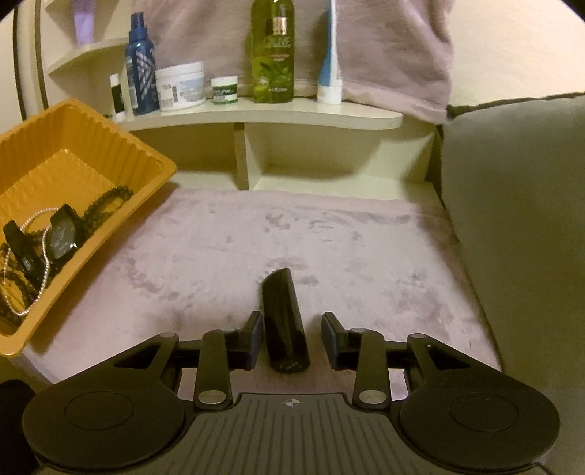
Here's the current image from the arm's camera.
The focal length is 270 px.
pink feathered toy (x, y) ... not in frame
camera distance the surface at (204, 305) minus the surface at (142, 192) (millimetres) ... -54
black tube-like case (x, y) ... (283, 322)
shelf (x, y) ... (256, 117)
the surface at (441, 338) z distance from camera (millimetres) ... 160
